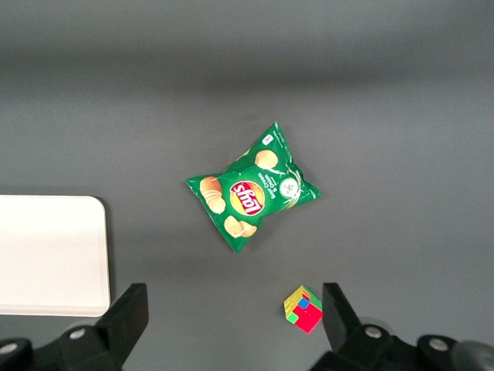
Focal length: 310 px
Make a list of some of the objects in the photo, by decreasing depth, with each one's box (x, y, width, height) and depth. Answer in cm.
1. colorful puzzle cube: [284, 286, 39, 47], 55.3 cm
2. green chip bag: [186, 122, 136, 131], 49.5 cm

